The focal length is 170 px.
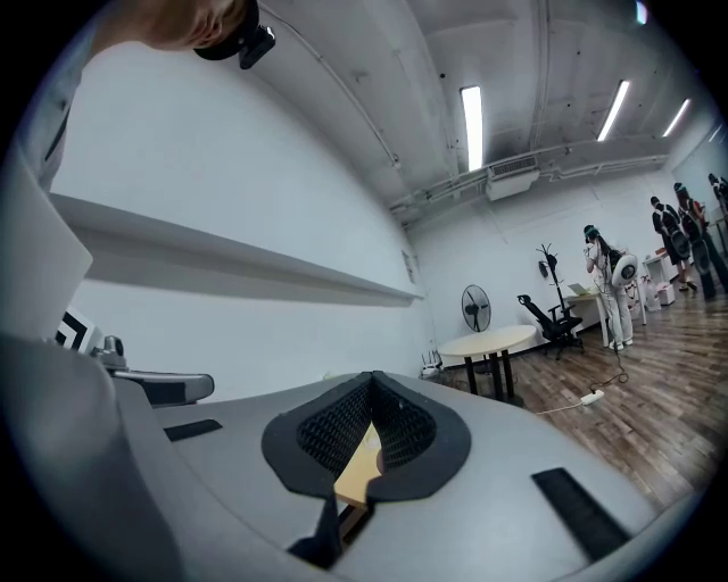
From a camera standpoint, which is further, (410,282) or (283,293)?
(410,282)

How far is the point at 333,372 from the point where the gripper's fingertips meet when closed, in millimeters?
940

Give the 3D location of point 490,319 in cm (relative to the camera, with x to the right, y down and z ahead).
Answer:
(214.0, 55.3, 261.3)

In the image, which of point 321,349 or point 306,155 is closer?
point 321,349

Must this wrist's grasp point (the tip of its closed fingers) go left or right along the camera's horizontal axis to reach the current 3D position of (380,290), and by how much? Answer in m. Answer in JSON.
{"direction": "right", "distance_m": 0.126}

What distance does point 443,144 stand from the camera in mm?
1834

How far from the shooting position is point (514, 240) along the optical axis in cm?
252.5

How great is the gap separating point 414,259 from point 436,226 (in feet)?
2.817

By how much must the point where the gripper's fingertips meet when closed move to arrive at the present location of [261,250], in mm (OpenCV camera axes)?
(-404, -198, 479)

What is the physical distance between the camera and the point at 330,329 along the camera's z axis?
1.015m

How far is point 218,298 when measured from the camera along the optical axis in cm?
51.1

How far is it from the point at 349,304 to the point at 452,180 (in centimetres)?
275.4

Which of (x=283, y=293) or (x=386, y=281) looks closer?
(x=283, y=293)

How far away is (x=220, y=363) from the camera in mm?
450

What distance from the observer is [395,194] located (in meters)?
2.543

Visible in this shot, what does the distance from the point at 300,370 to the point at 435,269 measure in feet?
10.061

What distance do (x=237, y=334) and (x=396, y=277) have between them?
1.656 meters

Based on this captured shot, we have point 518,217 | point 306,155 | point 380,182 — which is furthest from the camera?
point 518,217

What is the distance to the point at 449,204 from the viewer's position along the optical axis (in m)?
3.140

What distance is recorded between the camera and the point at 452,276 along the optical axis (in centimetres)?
305.0

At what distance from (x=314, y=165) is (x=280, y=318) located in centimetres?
111.7

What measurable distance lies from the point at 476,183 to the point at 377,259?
8.431 feet

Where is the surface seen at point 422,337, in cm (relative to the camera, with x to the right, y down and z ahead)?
(91.9, 82.9, 279.4)

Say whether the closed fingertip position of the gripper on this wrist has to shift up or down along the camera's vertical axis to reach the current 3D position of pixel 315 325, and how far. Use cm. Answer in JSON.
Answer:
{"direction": "down", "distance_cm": 15.4}

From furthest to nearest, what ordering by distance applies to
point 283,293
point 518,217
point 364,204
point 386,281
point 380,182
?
point 518,217 > point 380,182 > point 364,204 > point 386,281 > point 283,293

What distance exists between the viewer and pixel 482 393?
1668 mm

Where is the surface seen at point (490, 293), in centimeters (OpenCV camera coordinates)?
(216.7, 9.5, 267.1)
